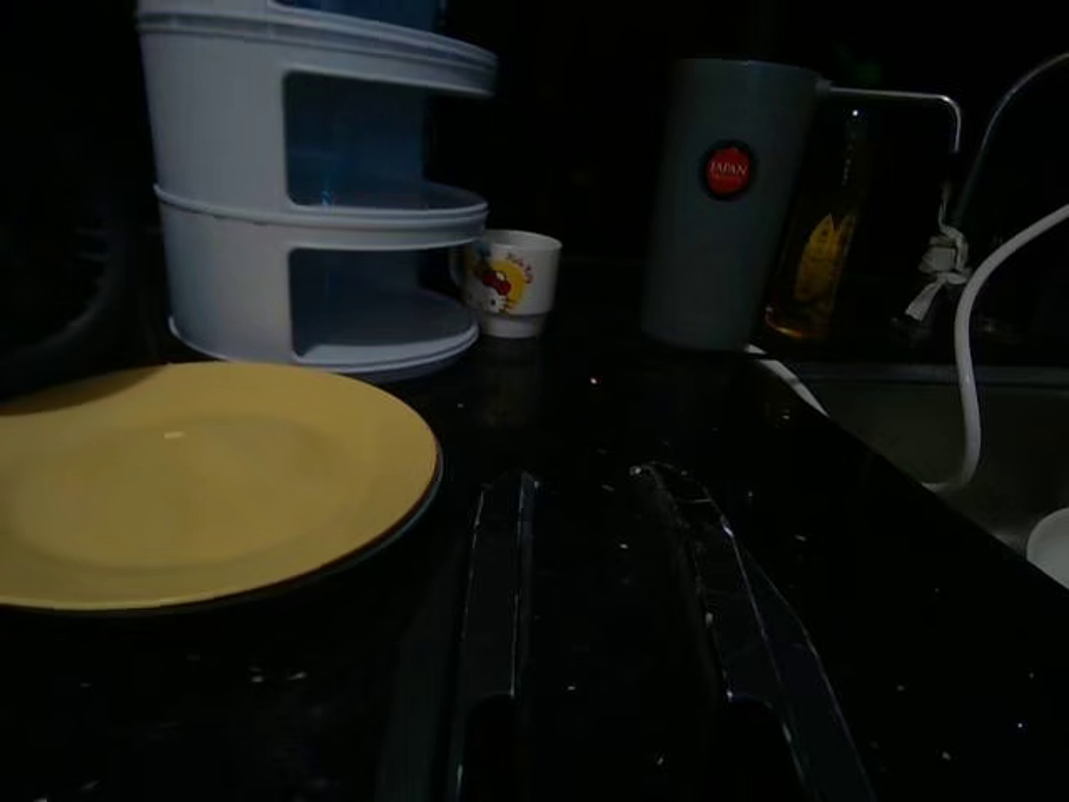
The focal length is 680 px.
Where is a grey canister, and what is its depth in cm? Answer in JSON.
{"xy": [740, 116], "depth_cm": 53.6}
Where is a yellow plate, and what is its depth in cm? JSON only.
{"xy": [176, 483], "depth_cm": 30.8}
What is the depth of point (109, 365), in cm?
37.5
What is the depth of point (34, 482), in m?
0.293
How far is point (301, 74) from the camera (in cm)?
38.4
